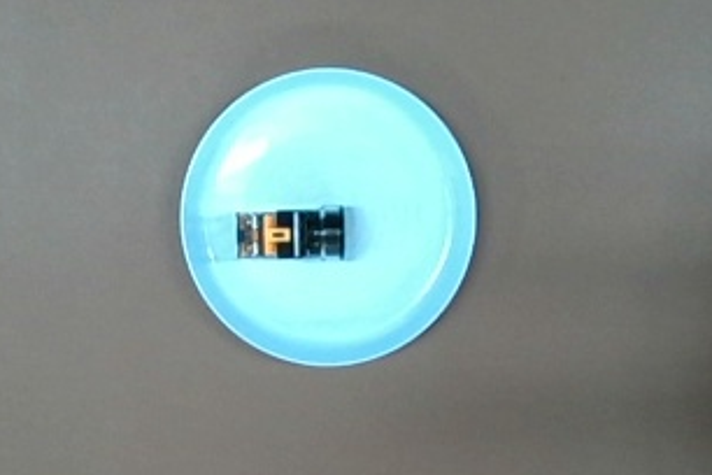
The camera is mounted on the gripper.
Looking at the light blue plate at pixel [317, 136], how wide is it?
That'd be about 7.3 inches.
